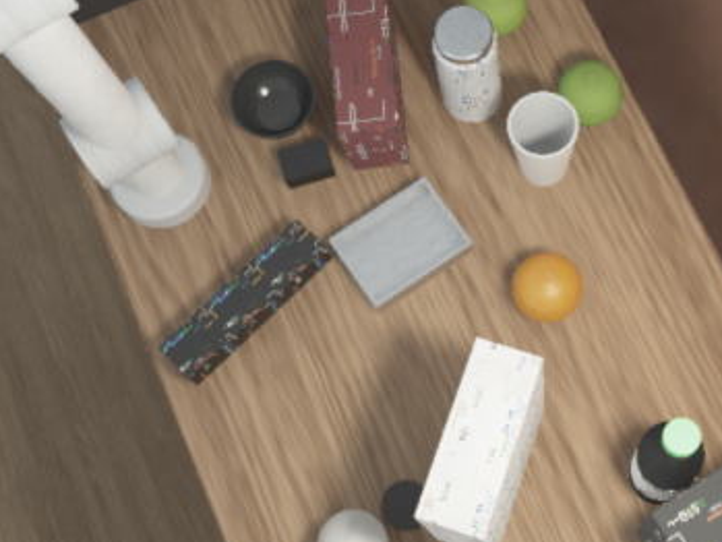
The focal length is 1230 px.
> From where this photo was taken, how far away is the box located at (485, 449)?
1.01 meters
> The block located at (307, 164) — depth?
1.33 meters
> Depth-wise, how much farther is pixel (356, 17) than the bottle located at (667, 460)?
0.26 meters
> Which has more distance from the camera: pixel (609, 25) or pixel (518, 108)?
pixel (609, 25)
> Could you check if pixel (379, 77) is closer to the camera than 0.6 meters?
no
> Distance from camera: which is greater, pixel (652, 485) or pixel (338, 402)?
pixel (338, 402)
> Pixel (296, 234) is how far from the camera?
1.29 meters
